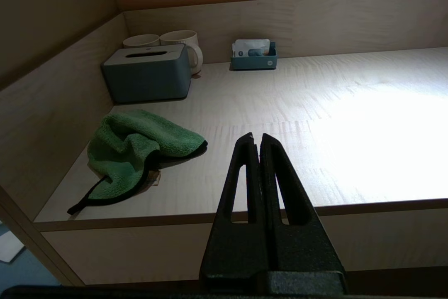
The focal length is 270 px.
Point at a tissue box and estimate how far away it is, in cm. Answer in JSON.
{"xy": [146, 72], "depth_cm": 53.7}
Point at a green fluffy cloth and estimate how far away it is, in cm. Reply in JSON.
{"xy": [137, 138], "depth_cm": 38.5}
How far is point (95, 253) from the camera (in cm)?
38.5
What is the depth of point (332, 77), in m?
0.63
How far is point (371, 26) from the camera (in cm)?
69.4
